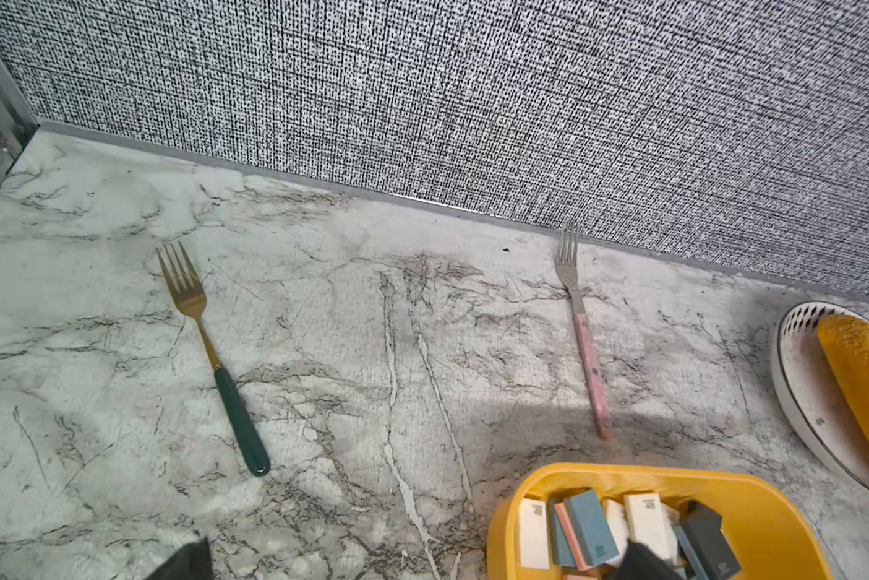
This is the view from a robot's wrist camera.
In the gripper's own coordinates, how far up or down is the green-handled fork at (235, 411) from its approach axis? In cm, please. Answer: down: 10.1
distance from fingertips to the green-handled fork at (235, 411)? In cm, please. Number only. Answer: 24.1
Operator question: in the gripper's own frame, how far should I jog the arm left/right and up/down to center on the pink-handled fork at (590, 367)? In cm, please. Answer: right: 17.2, down: 11.8
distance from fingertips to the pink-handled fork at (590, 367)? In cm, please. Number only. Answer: 33.7
